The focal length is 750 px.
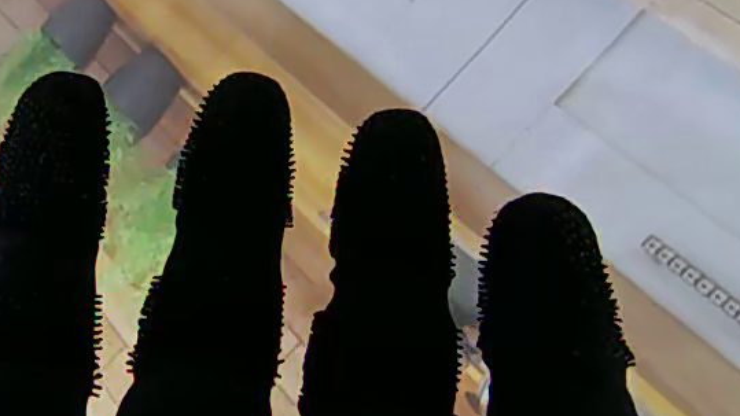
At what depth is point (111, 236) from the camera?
0.481 metres

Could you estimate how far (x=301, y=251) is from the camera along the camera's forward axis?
0.462m

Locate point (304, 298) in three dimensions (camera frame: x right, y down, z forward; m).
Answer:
(-0.041, 0.053, 0.459)

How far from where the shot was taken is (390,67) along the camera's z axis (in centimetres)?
46.7

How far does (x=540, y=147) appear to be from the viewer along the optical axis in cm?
44.8

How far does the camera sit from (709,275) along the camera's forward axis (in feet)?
1.409

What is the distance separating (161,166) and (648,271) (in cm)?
28.0

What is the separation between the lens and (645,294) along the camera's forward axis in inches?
17.03

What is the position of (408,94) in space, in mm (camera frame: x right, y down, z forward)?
(20, -68, 464)

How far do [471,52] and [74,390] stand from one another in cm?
38.2

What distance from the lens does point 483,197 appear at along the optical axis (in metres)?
0.451

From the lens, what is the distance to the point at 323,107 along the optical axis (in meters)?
0.472

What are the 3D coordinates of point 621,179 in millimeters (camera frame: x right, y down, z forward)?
(125, -17, 440)

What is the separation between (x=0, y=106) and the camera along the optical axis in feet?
1.692
